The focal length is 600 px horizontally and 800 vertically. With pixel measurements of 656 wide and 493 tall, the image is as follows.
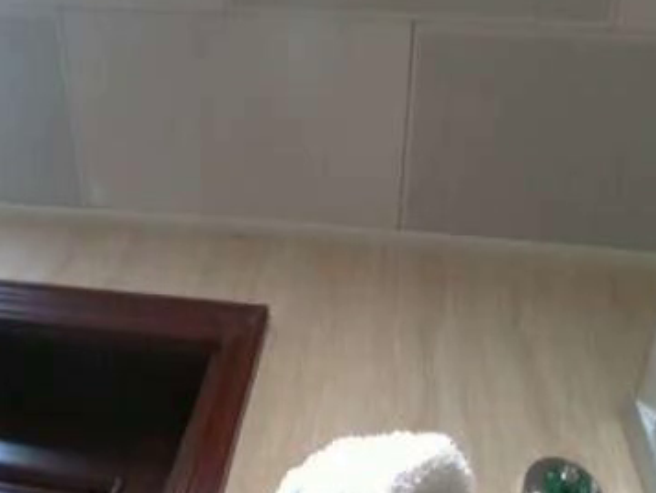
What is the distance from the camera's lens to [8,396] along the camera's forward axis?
97.2cm

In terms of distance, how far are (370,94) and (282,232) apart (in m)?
0.26

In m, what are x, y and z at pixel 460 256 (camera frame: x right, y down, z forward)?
(0.234, 0.016, 1.088)

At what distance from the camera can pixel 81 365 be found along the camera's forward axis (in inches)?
36.99

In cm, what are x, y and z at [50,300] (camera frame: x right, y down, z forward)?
(-45.9, 6.7, 97.1)

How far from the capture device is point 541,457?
753 millimetres

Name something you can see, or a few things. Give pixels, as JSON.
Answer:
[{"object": "towel", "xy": [372, 492]}]

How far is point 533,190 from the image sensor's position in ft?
3.44

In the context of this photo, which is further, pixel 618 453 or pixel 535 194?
pixel 535 194

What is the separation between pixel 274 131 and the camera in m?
1.09

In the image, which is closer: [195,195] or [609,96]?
[609,96]

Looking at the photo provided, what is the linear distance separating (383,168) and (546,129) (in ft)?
0.88

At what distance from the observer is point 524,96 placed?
100.1 cm

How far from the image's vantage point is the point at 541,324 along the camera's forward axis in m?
0.95

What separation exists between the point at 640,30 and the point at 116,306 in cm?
86.0

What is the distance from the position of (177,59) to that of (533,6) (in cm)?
58.3

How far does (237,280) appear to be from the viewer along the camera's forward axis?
104.5 centimetres
